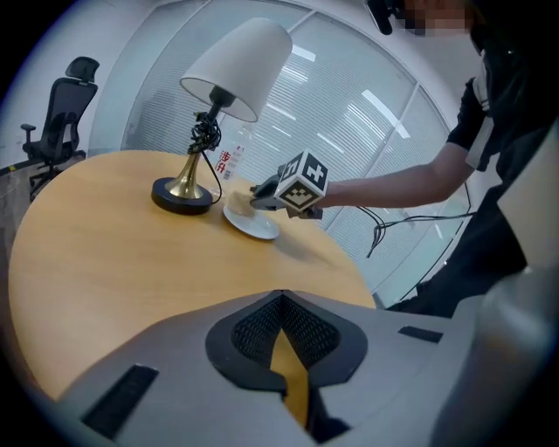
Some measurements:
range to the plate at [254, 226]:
12.7 inches
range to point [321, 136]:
30.7 inches
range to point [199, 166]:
20.3 inches
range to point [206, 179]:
16.9 inches
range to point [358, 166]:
32.9 inches
